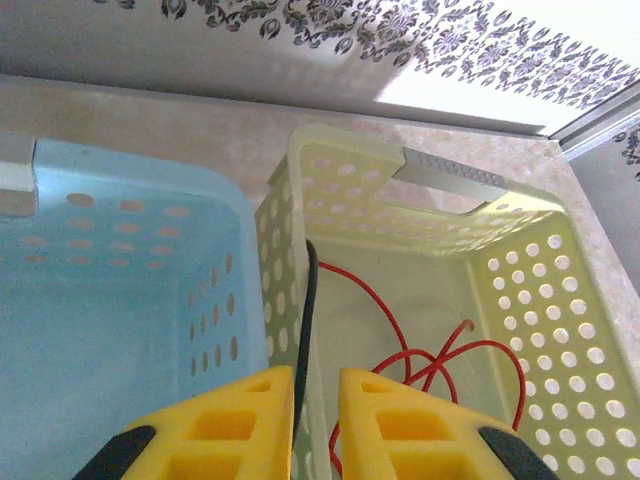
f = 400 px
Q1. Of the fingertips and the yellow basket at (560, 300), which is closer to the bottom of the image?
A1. the fingertips

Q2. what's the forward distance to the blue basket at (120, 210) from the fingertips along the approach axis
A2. ~0.058 metres

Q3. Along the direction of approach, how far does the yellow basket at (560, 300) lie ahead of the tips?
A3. ~0.142 metres

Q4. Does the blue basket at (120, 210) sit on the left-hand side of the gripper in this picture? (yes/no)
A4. yes

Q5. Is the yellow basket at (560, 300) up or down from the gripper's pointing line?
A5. down

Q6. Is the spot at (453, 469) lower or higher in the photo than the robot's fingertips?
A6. lower

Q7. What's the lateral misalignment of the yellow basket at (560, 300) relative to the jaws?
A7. right 0.158 metres

